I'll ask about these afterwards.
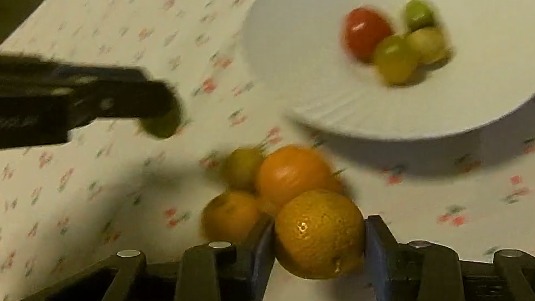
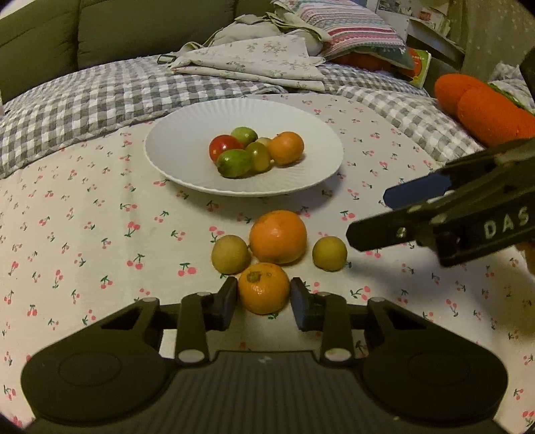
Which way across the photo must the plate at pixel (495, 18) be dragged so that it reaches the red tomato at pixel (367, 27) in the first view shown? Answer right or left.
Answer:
Left
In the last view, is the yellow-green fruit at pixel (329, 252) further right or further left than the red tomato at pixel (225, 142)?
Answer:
Right
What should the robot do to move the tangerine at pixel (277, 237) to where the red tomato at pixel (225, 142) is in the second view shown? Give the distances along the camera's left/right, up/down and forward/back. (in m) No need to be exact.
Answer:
0.05 metres to the left; 0.09 metres up; 0.08 metres forward
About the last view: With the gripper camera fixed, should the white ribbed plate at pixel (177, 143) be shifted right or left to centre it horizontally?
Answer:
Right
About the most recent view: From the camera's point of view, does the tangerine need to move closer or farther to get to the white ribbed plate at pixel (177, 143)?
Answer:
Farther
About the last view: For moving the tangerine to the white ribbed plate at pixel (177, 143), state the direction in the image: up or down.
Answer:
Up
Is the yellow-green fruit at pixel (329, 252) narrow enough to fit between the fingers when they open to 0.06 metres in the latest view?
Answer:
Yes
